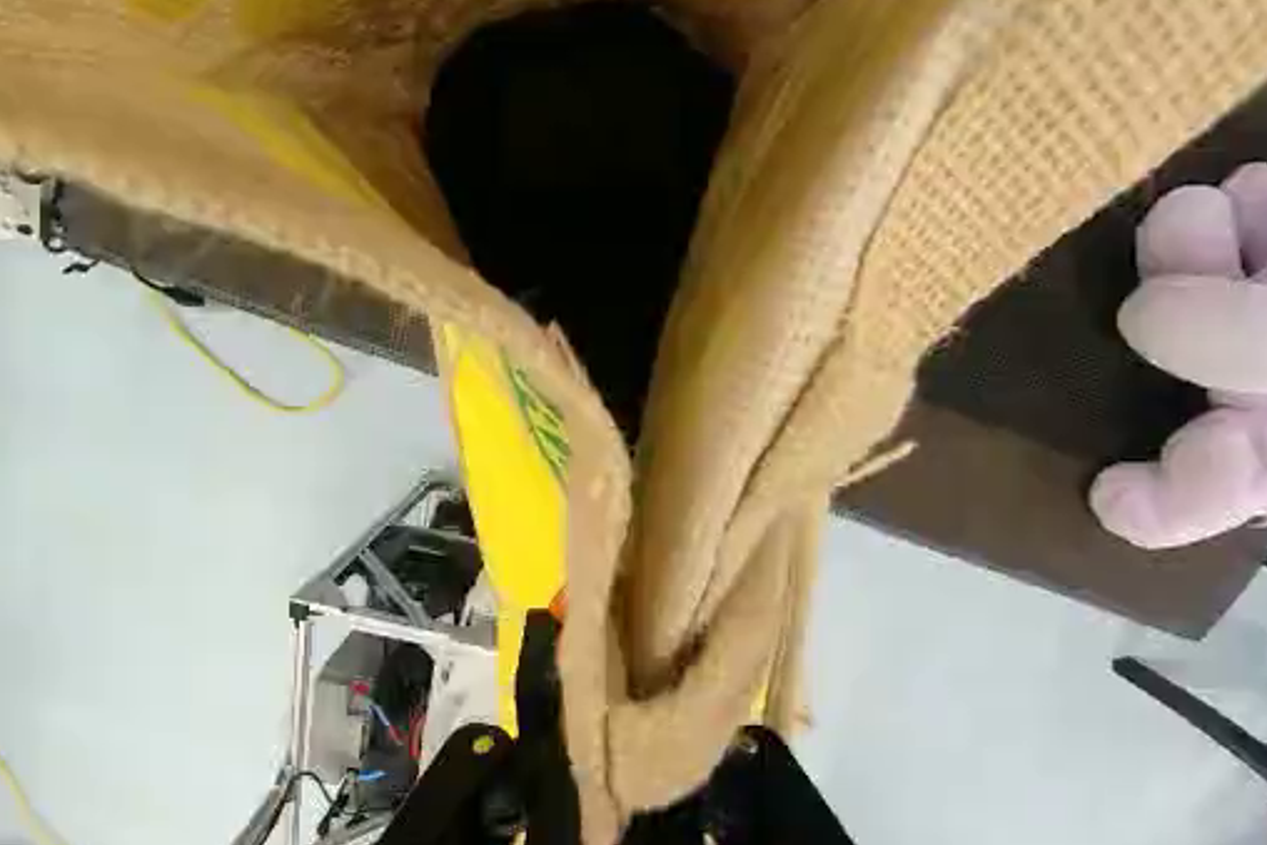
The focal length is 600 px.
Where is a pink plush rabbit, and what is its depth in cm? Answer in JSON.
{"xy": [1255, 302], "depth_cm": 33.9}
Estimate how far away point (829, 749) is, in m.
1.414
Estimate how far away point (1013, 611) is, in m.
1.294
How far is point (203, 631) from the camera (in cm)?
133.7
